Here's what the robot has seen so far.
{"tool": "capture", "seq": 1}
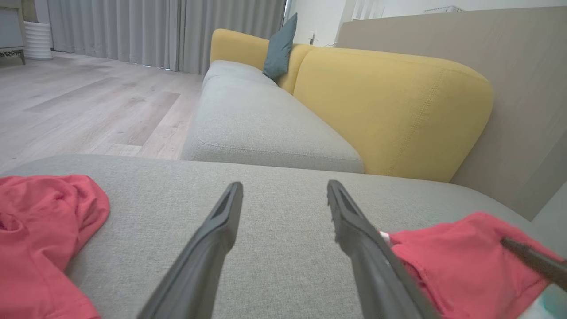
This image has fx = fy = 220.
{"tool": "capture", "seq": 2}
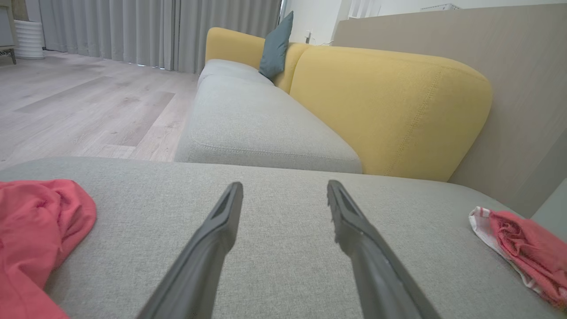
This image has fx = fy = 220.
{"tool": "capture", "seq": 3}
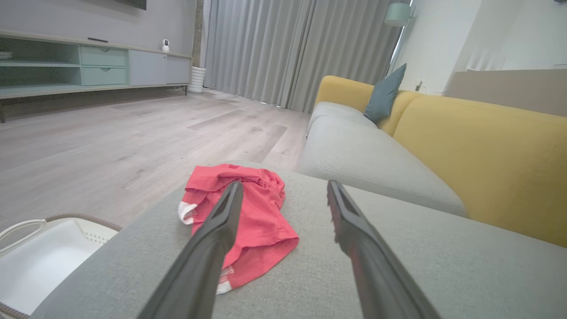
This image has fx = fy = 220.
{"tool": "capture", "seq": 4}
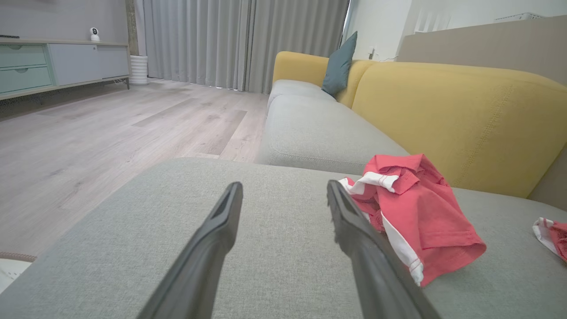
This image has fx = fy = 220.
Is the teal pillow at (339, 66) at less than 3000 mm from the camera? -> Yes.
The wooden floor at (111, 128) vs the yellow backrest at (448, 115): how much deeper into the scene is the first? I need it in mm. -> 745 mm.
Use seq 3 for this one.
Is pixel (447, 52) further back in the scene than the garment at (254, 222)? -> Yes.
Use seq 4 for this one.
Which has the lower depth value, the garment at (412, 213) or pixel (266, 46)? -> The garment at (412, 213).
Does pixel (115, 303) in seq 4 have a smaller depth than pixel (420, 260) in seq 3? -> Yes.
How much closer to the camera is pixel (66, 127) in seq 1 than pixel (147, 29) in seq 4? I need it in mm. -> 2084 mm.
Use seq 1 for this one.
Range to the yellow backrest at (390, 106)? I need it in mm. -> 690 mm.
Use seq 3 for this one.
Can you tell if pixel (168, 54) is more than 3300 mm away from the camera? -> No.
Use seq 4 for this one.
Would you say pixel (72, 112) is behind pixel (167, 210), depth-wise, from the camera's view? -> Yes.
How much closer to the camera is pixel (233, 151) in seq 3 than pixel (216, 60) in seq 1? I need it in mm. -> 972 mm.
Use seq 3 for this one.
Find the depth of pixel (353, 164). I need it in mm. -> 760 mm.
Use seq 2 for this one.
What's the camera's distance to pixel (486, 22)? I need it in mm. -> 701 mm.
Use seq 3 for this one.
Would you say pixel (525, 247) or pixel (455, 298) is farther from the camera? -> Pixel (525, 247).
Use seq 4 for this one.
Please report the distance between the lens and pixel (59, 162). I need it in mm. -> 1010 mm.
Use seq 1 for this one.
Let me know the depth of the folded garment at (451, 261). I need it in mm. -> 224 mm.
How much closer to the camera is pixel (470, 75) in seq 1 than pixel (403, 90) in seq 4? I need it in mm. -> 397 mm.
